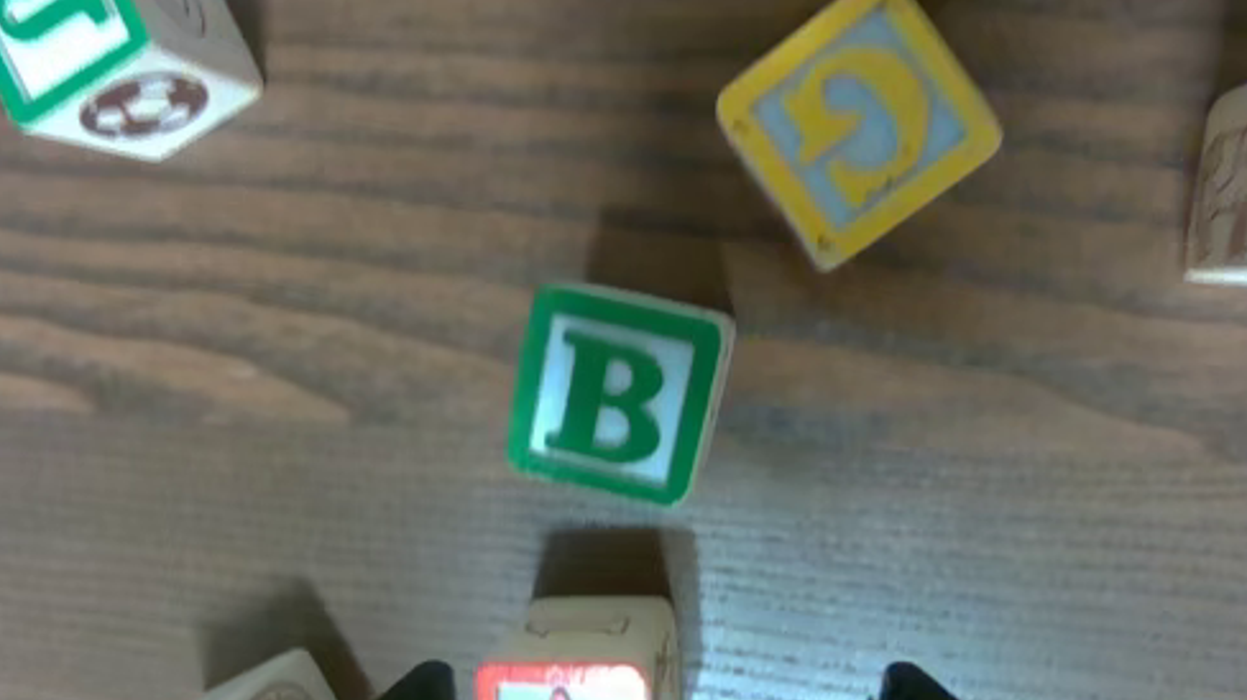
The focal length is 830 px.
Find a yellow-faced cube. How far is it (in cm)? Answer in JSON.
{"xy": [859, 121], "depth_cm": 11.7}
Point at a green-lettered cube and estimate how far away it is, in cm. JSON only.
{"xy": [108, 44], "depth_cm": 13.4}
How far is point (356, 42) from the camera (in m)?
0.16
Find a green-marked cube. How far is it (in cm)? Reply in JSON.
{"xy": [627, 353], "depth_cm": 12.6}
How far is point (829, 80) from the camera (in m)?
0.12
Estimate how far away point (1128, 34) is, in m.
0.14
